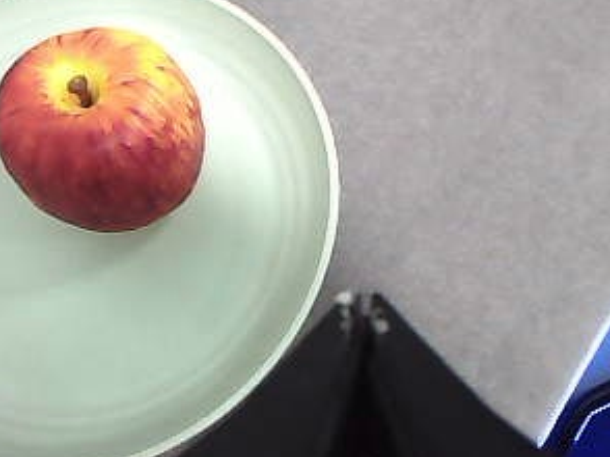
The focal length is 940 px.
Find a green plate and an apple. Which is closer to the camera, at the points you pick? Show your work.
Green plate: pixel (30, 347), depth ~ 36.0 cm
Apple: pixel (94, 113), depth ~ 30.7 cm
Depths: 30.7 < 36.0
Closer: apple
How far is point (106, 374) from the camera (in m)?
0.354
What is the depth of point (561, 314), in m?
0.359
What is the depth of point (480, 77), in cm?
39.9
